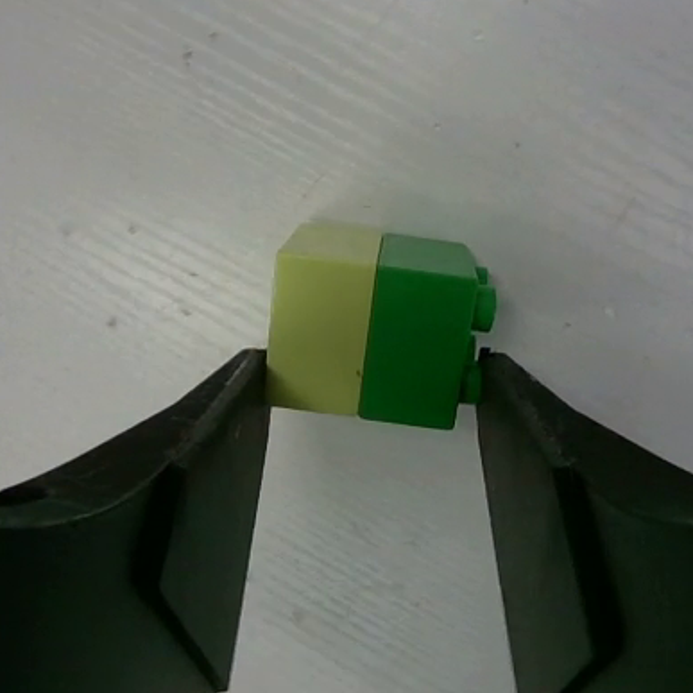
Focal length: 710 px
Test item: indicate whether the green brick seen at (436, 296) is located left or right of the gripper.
right
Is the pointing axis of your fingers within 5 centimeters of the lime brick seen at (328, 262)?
yes
